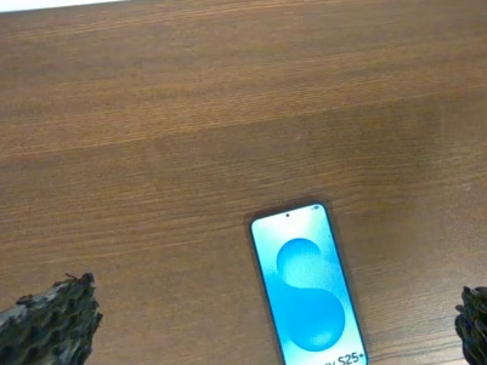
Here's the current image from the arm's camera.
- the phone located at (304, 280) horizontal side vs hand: right
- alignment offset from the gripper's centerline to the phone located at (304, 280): right: 1.8 centimeters / down: 18.3 centimeters
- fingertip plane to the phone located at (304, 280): 21.0 centimeters
